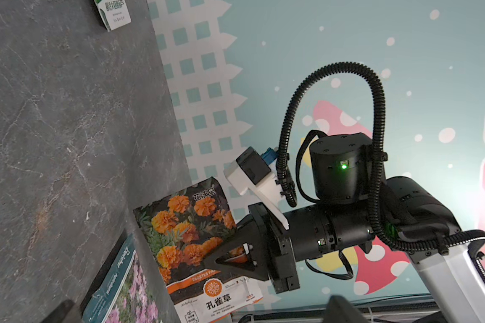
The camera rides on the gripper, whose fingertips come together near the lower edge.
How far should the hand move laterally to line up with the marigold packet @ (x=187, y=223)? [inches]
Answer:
0.6 inches to the left
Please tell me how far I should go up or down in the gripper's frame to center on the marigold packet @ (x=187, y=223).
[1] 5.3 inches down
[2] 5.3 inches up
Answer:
1
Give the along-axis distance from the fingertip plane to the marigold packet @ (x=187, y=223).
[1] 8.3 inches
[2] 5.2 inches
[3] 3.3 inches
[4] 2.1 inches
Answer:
1
